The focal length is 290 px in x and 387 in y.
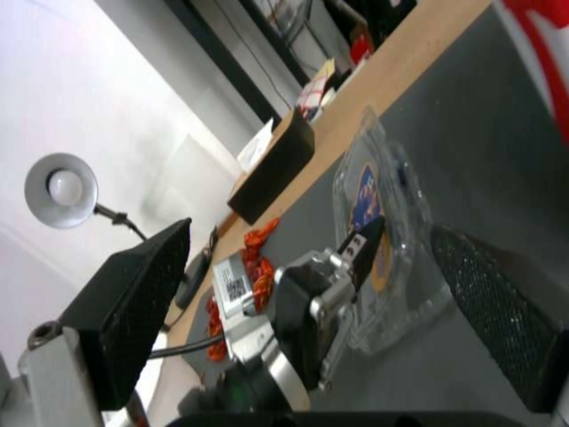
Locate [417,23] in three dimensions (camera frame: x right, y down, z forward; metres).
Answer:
(0.258, -0.284, 0.560)

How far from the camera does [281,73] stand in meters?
1.282

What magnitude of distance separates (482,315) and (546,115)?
253 mm

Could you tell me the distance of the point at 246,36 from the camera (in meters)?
1.150

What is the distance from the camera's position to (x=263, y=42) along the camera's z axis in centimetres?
125.5

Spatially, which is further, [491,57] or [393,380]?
[491,57]

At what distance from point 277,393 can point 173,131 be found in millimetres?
776

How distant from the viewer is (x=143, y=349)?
0.275ft

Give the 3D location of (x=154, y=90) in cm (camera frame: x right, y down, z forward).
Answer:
(-35.7, -25.6, 77.4)

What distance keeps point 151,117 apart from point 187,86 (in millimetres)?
122

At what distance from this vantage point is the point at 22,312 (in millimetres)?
1003

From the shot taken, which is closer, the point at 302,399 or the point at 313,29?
the point at 302,399

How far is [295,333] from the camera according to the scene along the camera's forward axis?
0.177 meters

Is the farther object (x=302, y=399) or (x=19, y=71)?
(x=19, y=71)

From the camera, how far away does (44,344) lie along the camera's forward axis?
6.3cm

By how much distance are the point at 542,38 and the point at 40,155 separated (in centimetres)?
117.5

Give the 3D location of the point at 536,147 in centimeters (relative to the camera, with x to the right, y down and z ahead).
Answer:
(21.6, -4.5, 24.7)

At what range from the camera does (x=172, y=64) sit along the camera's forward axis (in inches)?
32.39

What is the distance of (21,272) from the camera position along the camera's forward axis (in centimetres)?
102.2

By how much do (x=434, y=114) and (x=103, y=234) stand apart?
1.089 m

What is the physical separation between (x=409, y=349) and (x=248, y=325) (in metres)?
0.145

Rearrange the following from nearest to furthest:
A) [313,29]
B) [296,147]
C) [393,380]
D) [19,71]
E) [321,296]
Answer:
[321,296] < [393,380] < [296,147] < [19,71] < [313,29]

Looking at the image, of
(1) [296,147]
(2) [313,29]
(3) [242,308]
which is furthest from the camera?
(2) [313,29]
